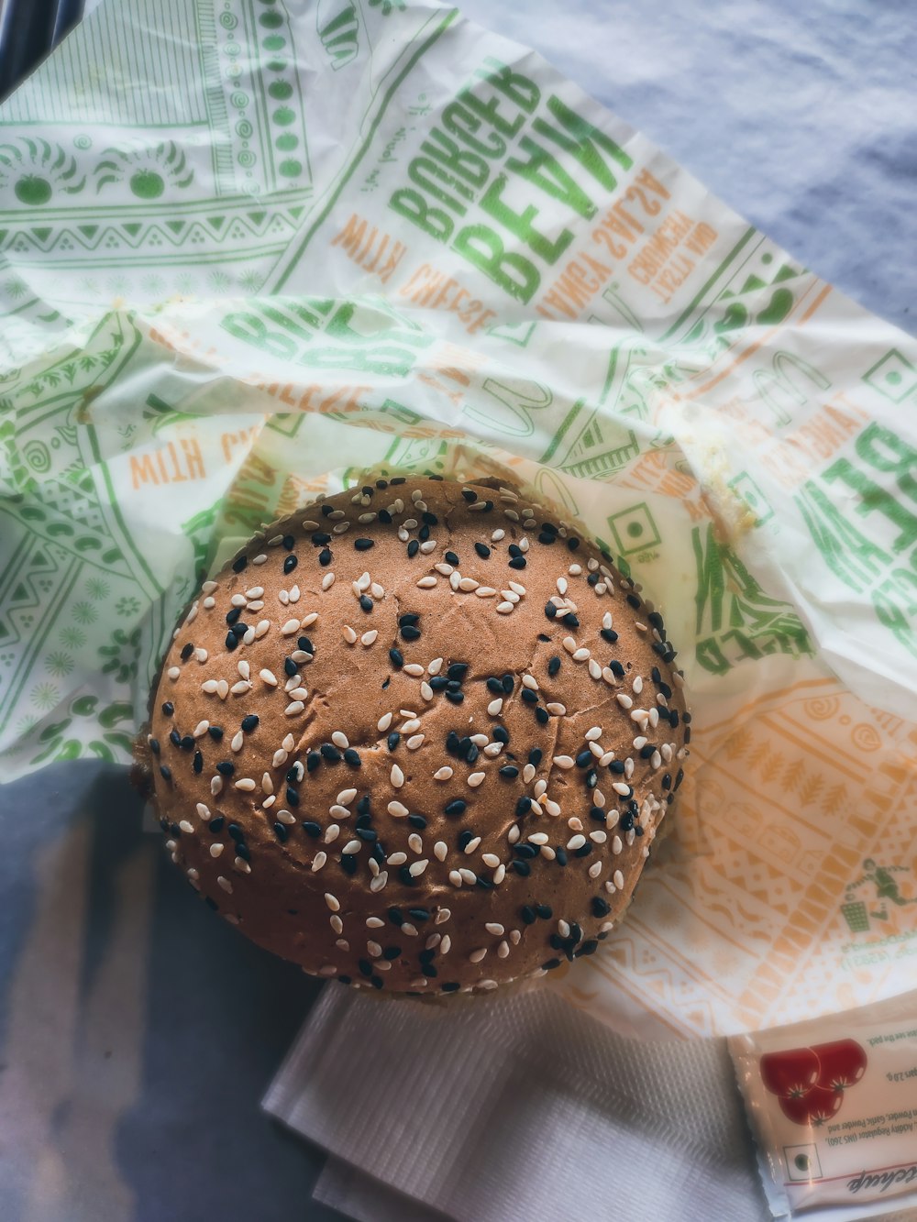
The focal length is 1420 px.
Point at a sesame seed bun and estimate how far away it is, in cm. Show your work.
Location: (418, 737)
Opposite edges: (150, 766), (682, 708)
Size in the image = sqrt((682 - 150)^2 + (766 - 708)^2) = 535 px
True size ≈ 10.2 cm
Distance = focal length * true size / size in the image = 1420 * 10.2 / 535 = 27.1 cm
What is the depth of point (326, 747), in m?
0.263
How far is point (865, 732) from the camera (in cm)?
29.8
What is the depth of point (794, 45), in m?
0.351
